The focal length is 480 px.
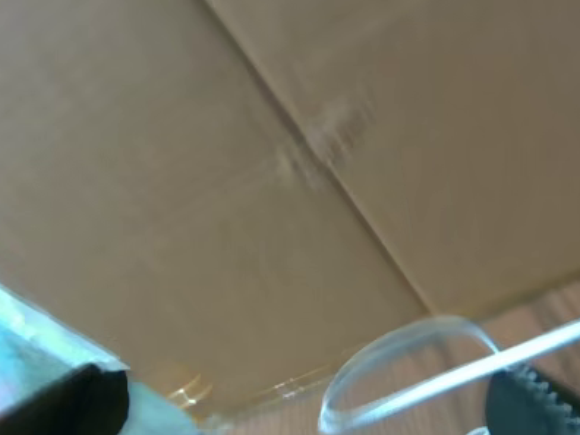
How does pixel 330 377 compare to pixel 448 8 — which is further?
pixel 330 377

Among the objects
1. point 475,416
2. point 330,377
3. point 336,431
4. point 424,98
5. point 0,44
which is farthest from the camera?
point 330,377

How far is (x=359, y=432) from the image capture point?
317 mm

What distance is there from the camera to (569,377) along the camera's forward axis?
0.27 m

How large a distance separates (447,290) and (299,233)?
0.376ft

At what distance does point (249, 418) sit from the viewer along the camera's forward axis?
0.38 meters

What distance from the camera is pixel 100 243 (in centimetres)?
26.1

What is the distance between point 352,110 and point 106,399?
16.9cm

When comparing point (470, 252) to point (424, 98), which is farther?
point (470, 252)

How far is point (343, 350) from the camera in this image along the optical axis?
34.8 centimetres

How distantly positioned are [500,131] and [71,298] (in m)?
0.26

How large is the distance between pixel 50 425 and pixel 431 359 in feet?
0.96

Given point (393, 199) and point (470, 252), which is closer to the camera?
point (393, 199)

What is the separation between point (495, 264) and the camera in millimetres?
297

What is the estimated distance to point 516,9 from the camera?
0.20 metres

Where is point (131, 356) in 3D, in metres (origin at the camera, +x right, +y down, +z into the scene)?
(-0.109, 0.096, 0.330)

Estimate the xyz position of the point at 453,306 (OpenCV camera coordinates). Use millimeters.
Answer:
(113, 62, 323)

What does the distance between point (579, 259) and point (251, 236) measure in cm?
21.1

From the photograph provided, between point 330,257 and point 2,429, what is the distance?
227 mm

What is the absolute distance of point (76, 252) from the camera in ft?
0.87

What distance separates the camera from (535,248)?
289 mm

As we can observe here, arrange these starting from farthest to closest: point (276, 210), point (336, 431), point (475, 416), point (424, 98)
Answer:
1. point (336, 431)
2. point (475, 416)
3. point (276, 210)
4. point (424, 98)

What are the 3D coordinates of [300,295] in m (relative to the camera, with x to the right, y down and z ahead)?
(0.007, 0.049, 0.303)
